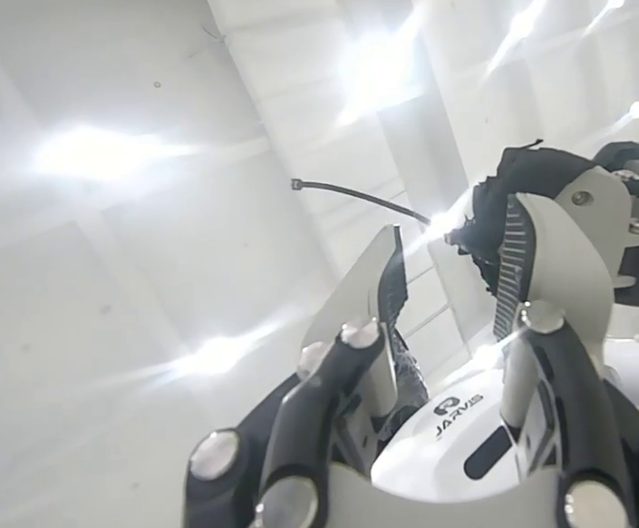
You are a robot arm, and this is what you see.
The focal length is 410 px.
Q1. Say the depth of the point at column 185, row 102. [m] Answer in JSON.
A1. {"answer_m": 5.09}

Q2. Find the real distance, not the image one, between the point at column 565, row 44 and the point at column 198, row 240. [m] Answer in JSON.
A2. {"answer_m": 5.86}

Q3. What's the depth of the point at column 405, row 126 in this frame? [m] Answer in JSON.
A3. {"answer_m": 5.52}

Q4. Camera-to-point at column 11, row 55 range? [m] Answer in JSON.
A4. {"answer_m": 4.85}

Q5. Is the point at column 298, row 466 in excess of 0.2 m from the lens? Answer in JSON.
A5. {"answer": false}

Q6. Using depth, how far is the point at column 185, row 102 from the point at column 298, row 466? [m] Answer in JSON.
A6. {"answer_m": 5.54}

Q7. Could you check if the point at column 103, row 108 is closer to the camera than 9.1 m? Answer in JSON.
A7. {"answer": true}

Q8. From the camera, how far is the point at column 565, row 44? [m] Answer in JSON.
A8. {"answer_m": 5.14}

